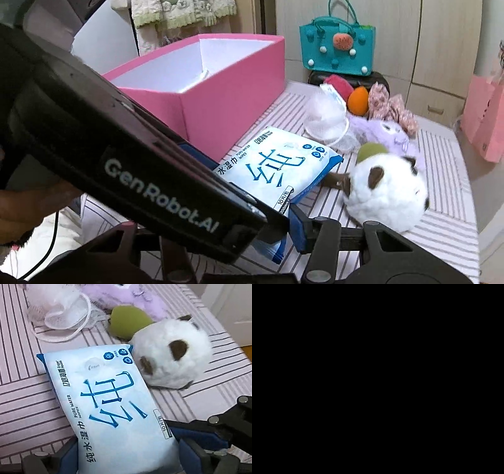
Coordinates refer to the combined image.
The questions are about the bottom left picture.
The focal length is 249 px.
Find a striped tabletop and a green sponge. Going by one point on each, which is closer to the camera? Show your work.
Striped tabletop: at (10, 365), depth ≈ 23.9 cm
Green sponge: at (126, 324), depth ≈ 27.1 cm
Compare the depths: 23.9 < 27.1
Answer: striped tabletop
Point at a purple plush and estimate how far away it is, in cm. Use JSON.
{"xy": [126, 292], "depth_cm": 29.0}
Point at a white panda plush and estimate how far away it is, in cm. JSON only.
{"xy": [173, 352], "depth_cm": 21.5}
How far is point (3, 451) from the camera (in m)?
0.19
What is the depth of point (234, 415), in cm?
15.8
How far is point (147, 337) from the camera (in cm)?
23.0
